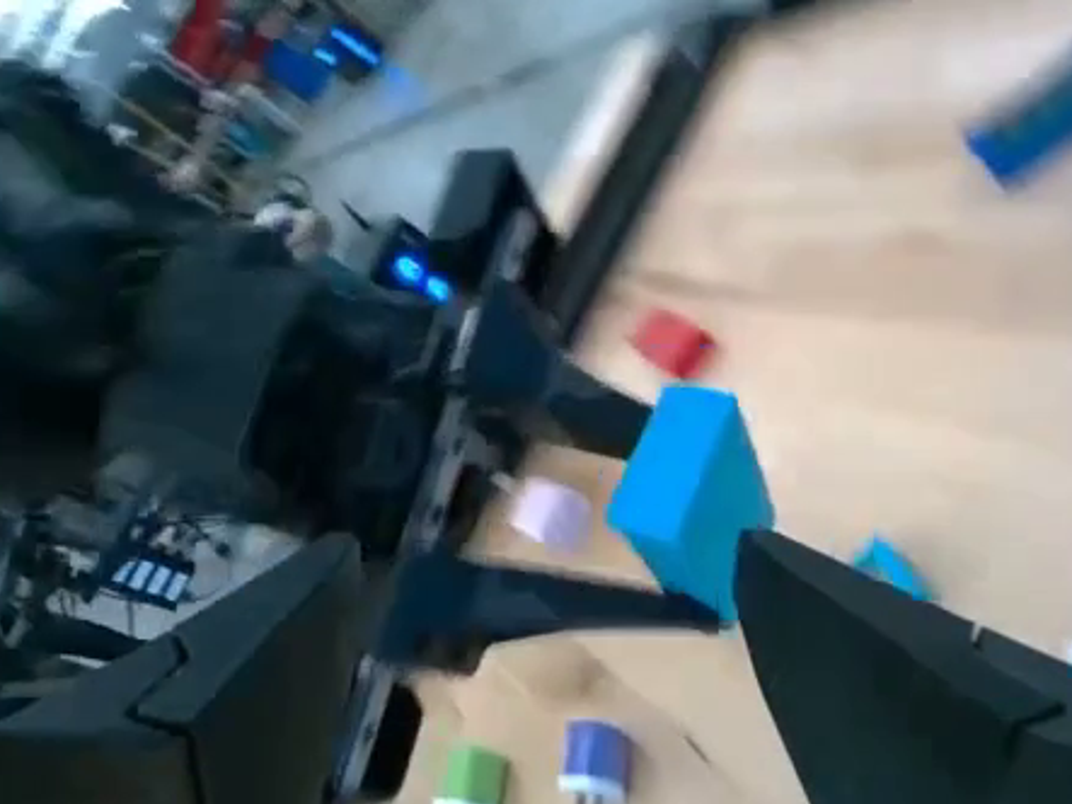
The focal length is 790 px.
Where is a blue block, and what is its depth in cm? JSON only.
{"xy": [693, 497], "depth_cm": 15.2}
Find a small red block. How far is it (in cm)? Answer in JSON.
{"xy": [671, 340], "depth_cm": 52.2}
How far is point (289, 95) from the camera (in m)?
5.46
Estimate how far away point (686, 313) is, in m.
0.55
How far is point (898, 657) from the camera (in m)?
0.07
